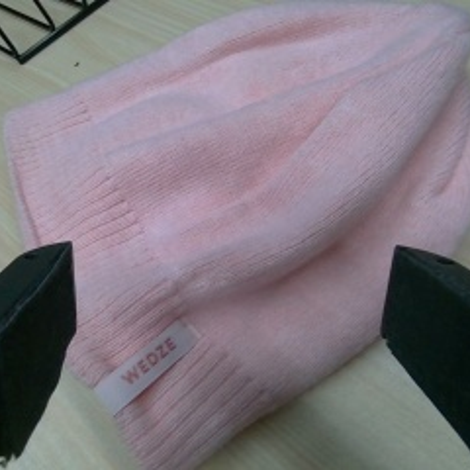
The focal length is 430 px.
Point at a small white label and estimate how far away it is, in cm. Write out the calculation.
Pixel: (120, 386)
Edge pixels: (103, 400), (191, 331)
Span in the image = √((191 − 103)² + (400 − 331)²) = 112 px
Actual span ≈ 3.6 cm
Depth = focal length × actual span ÷ span in the image = 430 × 3.6 ÷ 112 = 13.8 cm
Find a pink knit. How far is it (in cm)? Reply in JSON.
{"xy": [235, 169], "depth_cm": 17.1}
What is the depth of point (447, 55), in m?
0.162
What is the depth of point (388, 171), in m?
0.150
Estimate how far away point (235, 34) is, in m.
0.209
